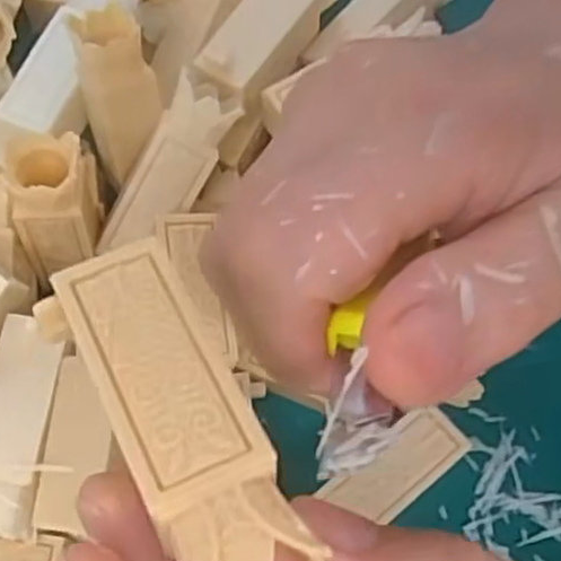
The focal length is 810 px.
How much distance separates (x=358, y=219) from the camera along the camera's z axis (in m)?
0.13

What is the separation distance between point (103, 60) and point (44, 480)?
0.396 feet

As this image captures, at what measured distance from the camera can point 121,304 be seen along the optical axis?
0.13m

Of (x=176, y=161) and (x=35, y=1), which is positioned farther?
(x=35, y=1)

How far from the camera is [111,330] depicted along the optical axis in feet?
0.42

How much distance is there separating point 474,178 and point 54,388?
0.445 ft

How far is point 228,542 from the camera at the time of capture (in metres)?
0.11

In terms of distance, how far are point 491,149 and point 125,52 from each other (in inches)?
5.37

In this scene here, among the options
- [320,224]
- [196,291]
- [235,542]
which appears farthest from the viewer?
[196,291]

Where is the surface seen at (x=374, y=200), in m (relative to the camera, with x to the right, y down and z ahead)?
(0.015, -0.013, 0.134)

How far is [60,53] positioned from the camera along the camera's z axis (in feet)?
0.85

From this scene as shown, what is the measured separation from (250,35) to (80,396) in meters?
0.12

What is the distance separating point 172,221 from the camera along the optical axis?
0.784 ft

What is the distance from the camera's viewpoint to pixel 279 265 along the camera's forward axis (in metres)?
0.13

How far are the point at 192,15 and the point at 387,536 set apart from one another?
212 mm

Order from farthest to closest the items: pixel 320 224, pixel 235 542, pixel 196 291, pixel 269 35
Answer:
pixel 269 35 → pixel 196 291 → pixel 320 224 → pixel 235 542

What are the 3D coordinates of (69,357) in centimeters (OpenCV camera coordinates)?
(-6.0, 2.2, 22.7)

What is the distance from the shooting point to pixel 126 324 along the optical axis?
0.13 meters

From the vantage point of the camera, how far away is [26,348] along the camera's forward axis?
22.8 cm

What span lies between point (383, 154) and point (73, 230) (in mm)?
130

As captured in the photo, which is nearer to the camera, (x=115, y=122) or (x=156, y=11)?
(x=115, y=122)

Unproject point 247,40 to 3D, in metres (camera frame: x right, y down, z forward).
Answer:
(-0.010, -0.075, 0.259)

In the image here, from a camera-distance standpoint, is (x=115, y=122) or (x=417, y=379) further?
(x=115, y=122)
